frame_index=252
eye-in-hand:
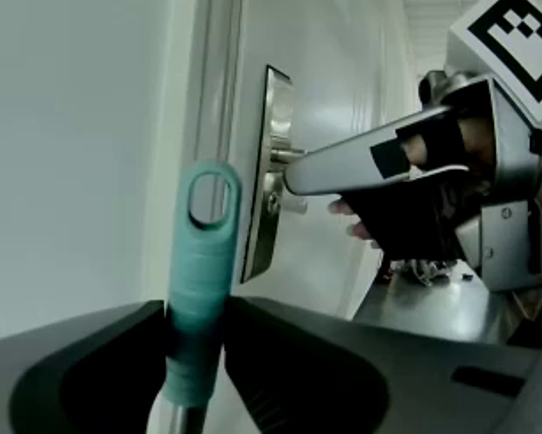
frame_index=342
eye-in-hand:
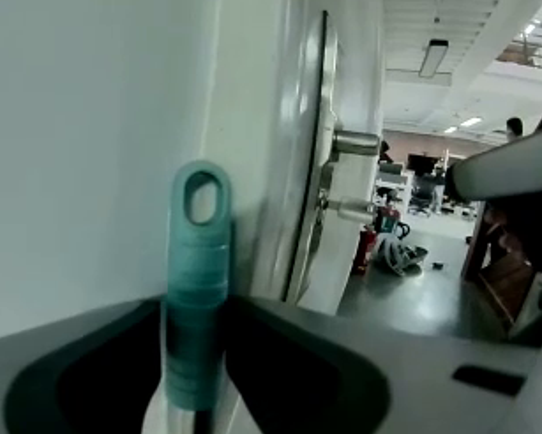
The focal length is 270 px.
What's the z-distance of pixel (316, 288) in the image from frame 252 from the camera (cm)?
84.3

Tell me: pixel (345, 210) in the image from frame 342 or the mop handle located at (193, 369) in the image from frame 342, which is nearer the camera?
mop handle located at (193, 369) in the image from frame 342

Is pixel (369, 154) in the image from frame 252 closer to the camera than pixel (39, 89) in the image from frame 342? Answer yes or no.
No.

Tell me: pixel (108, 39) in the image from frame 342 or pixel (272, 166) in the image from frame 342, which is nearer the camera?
pixel (108, 39) in the image from frame 342

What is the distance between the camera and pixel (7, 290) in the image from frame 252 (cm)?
13.8

